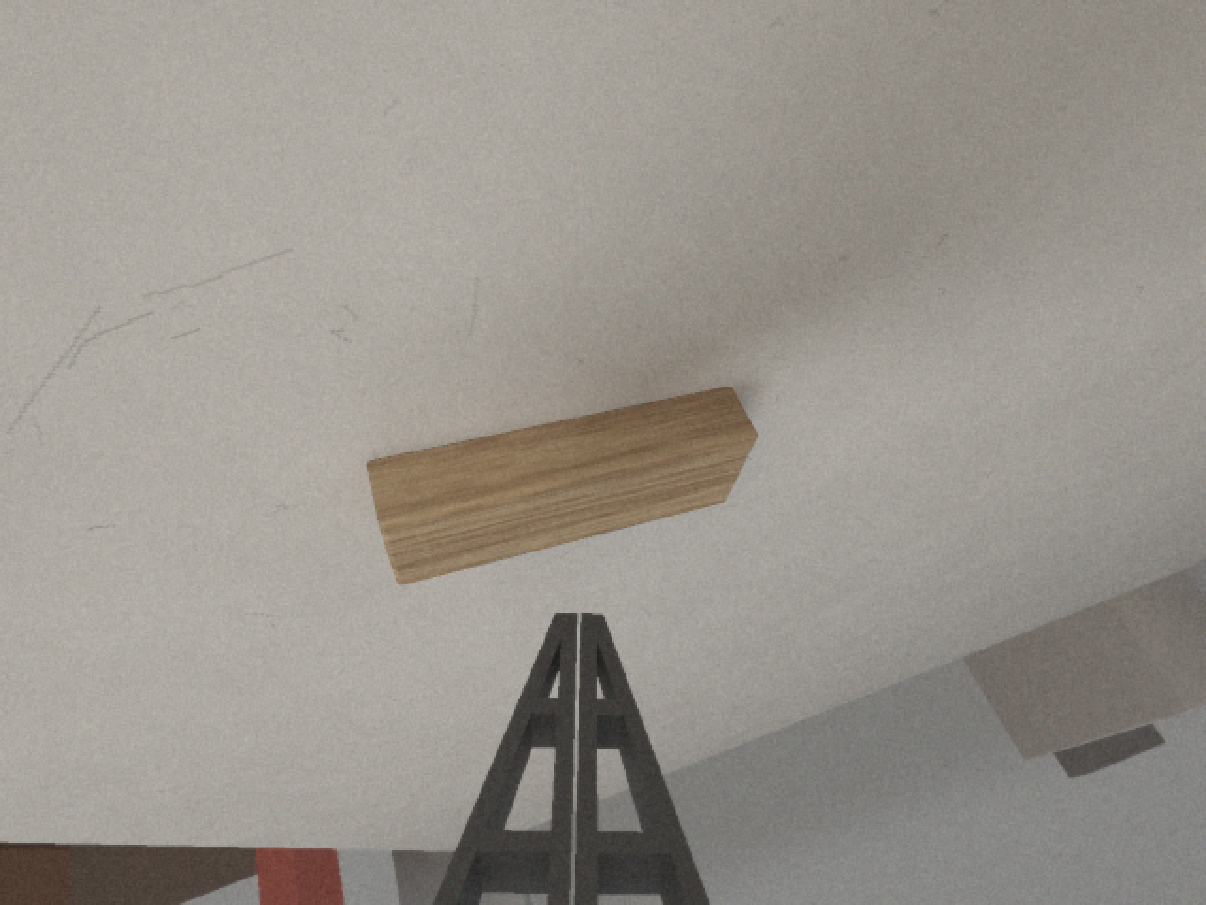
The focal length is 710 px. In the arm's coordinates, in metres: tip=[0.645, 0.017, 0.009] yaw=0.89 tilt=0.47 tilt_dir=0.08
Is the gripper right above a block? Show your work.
Block: pixel (556, 481)
Going straight down, the gripper lands at: (509, 416)
Error right in the picture ≈ 0.007 m
Error up in the picture ≈ -0.005 m
Picture right, in the arm's axes = (cos(yaw), sin(yaw)) = (cos(0.89), sin(0.89)) = (0.629, 0.777)
Picture up, in the arm's axes = (-sin(yaw), cos(yaw)) = (-0.777, 0.629)
Move = error right * picture right + error up * picture up = 0.007 * (0.629, 0.777) + (-0.005) * (-0.777, 0.629) = (0.008, 0.002) m
Goal = tip + move = (0.645, 0.017) + (0.008, 0.002) = (0.653, 0.019) m
Length of the move = sqrt(0.008^2 + 0.002^2) = 0.008 m
Lined up (within 0.02 m)? 0.008 < 0.02, so yes
